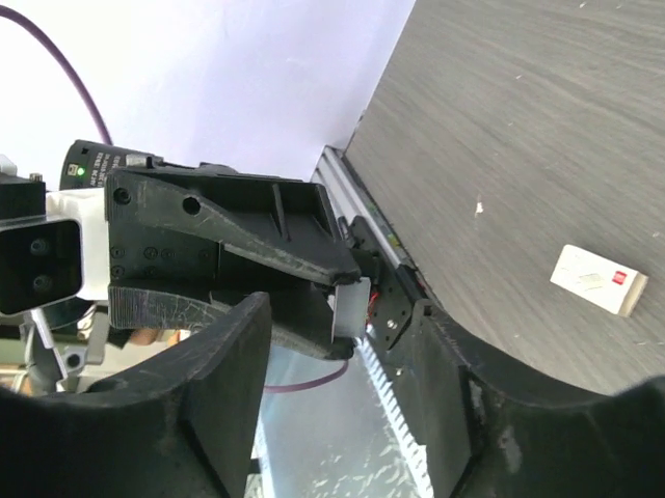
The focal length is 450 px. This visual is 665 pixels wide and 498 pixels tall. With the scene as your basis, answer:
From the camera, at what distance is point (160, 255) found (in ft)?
0.740

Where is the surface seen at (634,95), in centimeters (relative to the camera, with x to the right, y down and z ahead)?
(21.5, -10.9, 30.9)

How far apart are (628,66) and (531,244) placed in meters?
0.148

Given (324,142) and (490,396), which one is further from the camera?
(324,142)

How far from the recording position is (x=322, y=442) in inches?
24.44

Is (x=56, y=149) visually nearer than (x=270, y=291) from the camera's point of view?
No

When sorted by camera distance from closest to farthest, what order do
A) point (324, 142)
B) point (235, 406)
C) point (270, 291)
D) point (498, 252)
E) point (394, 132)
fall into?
point (235, 406)
point (270, 291)
point (498, 252)
point (394, 132)
point (324, 142)

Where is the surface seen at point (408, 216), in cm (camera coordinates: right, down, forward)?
(9.1, -3.9, 53.3)

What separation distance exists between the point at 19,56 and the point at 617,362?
76.1cm

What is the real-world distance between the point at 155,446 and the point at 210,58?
0.689m

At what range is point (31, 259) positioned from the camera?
0.213 metres

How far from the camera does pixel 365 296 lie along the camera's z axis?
0.172m

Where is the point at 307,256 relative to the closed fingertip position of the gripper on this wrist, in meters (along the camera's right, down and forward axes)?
(-0.012, -0.014, 0.026)

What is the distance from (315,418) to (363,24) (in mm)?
596

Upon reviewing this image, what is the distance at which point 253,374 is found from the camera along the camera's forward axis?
0.121 metres

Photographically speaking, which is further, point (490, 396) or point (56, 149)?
point (56, 149)

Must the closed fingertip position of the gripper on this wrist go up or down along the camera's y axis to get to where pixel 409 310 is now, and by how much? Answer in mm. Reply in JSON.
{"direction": "down", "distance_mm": 49}

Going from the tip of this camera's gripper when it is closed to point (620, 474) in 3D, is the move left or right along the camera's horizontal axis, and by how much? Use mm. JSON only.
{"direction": "right", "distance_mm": 24}

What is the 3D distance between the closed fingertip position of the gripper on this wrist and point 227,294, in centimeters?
8.2

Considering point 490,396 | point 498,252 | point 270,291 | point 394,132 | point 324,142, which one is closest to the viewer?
point 490,396

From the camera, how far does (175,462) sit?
68mm

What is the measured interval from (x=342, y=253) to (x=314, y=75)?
59.8 cm

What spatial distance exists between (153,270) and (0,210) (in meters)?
0.069

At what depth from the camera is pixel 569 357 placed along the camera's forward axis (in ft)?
1.053

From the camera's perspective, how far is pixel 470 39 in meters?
0.485

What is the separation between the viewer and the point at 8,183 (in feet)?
0.678

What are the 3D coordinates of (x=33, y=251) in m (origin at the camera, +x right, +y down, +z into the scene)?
(-0.140, 0.001, 0.214)
